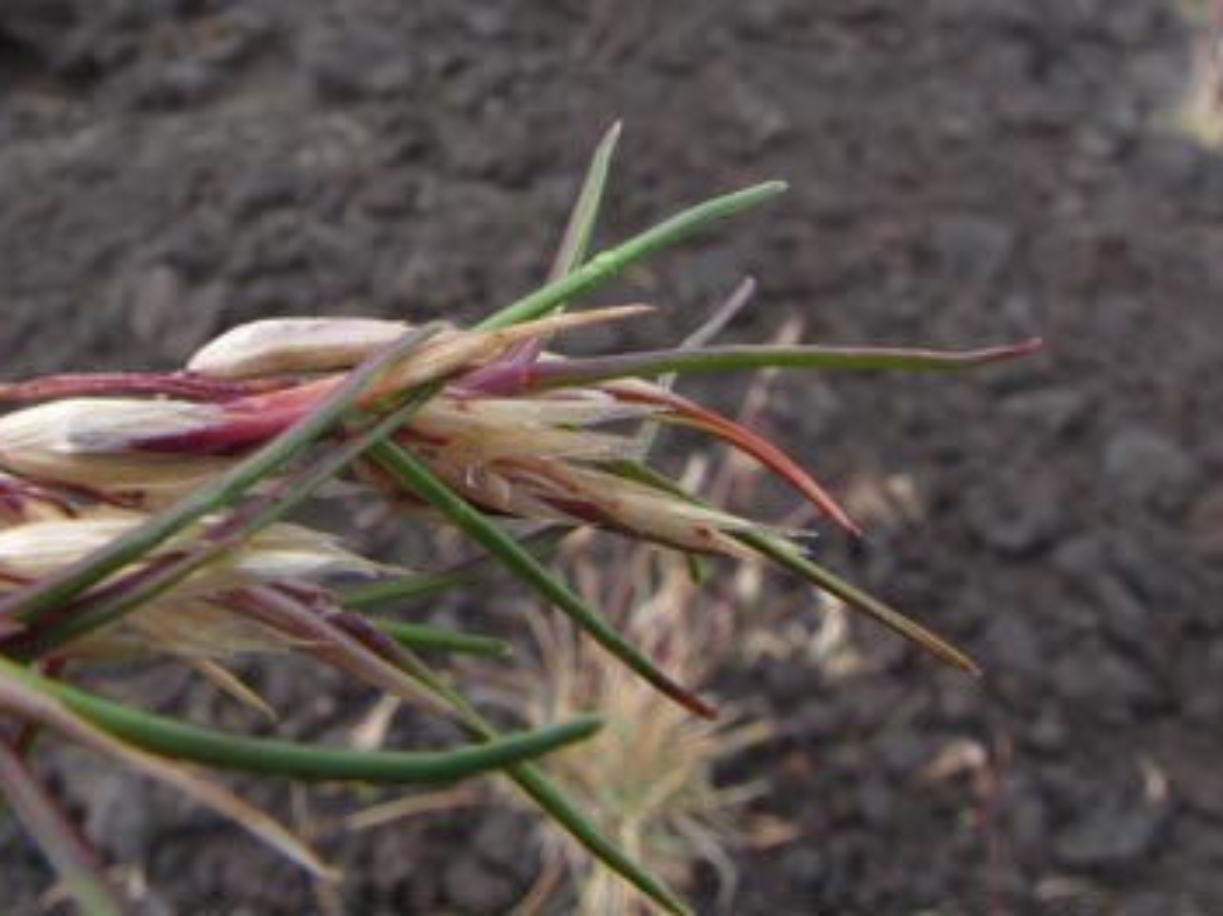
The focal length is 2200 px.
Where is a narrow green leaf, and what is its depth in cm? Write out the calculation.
Position in the image: (764, 360)
Edge pixels: (527, 374), (1036, 346)
Size in pixels = sqrt((1036 - 527)^2 + (374 - 346)^2) = 510 px
Physical size ≈ 3.0 cm
Depth = focal length * physical size / size in pixels = 2200 * 3.0 / 510 = 12.9 cm
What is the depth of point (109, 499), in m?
0.131
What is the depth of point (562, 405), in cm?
13.2
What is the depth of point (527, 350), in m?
0.132
